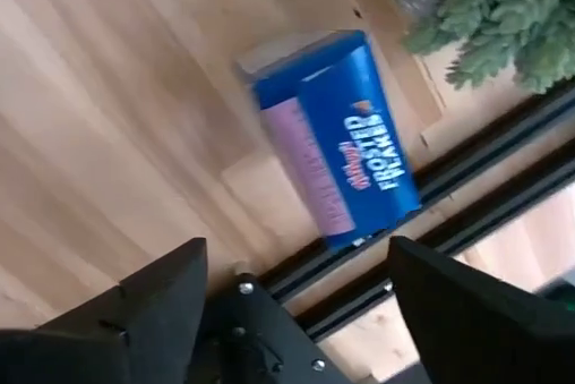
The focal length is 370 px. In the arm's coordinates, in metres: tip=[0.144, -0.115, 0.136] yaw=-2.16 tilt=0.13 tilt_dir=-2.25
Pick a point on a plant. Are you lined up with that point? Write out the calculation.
Plant: pixel (543, 27)
Going straight down, the gripper lands at: (256, 135)
Offset right in the picture ~ 0.103 m
Offset up in the picture ~ 0.064 m
Picture right, in the arm's axes = (cos(yaw), sin(yaw)) = (cos(-2.16), sin(-2.16)) = (-0.556, -0.831)
Picture up, in the arm's axes = (-sin(yaw), cos(yaw)) = (0.831, -0.556)
Move = offset right * picture right + offset up * picture up = 0.103 * (-0.556, -0.831) + 0.064 * (0.831, -0.556) = (-0.004, -0.121) m
Goal = tip + move = (0.144, -0.115) + (-0.004, -0.121) = (0.140, -0.236) m
Distance to move = sqrt((-0.004)**2 + (-0.121)**2) = 0.121 m
Lined up (within 0.02 m)? 0.121 >= 0.02, so no
